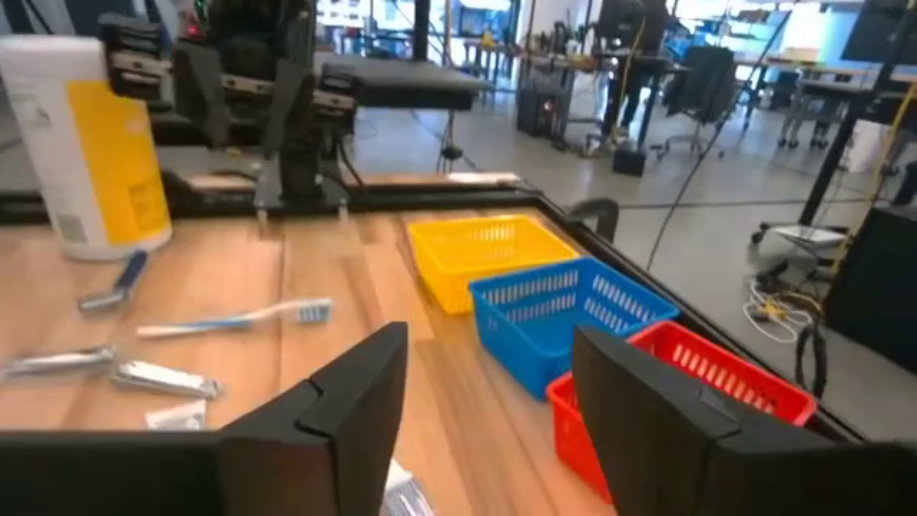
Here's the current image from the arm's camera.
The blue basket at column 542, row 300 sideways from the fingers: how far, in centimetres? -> Right 7.5 centimetres.
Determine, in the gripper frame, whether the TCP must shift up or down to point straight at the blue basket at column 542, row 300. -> Down.
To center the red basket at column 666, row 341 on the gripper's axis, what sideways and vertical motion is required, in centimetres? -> Right 16.1 centimetres, then down 13.8 centimetres.
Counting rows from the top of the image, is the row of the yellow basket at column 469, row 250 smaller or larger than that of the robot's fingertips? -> Smaller.
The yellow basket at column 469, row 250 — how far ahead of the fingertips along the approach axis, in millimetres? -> 427 millimetres.
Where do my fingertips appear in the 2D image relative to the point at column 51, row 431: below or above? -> Above.
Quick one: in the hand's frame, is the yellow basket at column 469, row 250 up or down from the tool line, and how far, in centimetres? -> Down 12.6 centimetres.
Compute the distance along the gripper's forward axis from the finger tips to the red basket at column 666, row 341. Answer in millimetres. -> 235 millimetres.
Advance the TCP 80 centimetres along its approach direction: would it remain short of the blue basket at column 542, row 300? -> No.
